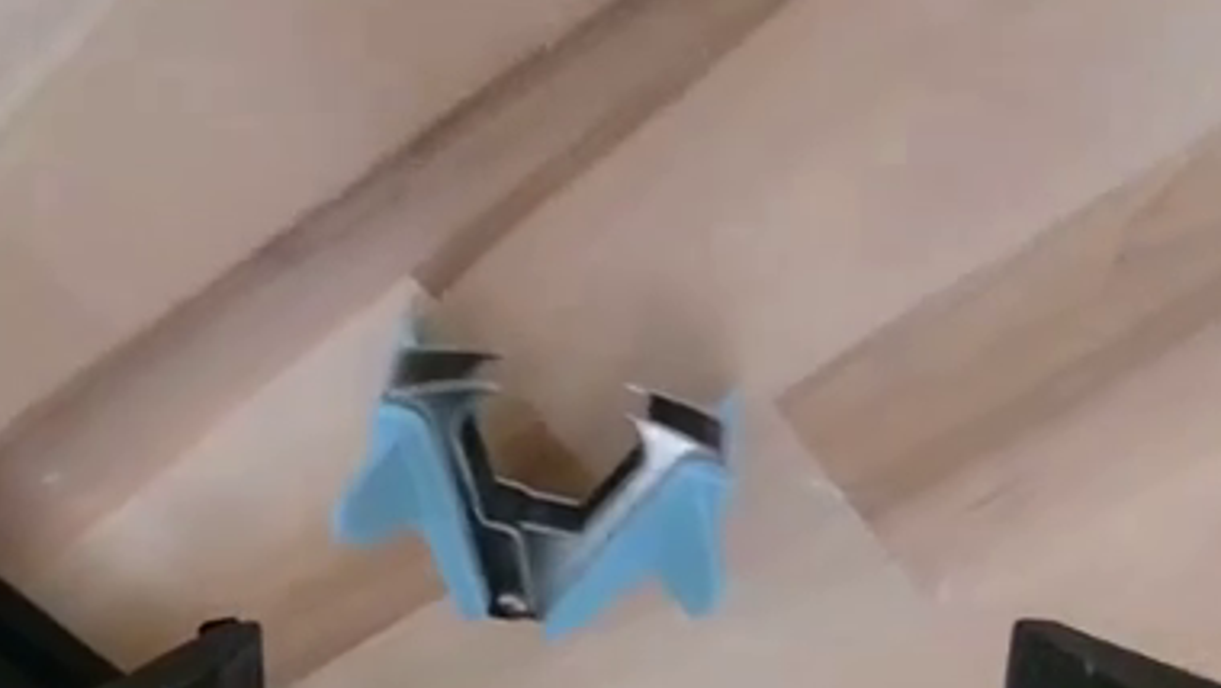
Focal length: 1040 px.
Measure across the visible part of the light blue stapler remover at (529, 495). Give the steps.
Physical span ≈ 4.6 cm
Opposite edges: (371, 454), (716, 544)
Span in pixels = sqrt((716 - 371)^2 + (544 - 454)^2) = 357 px
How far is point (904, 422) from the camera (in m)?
0.156
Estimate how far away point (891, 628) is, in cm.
18.0
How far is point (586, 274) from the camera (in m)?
0.150
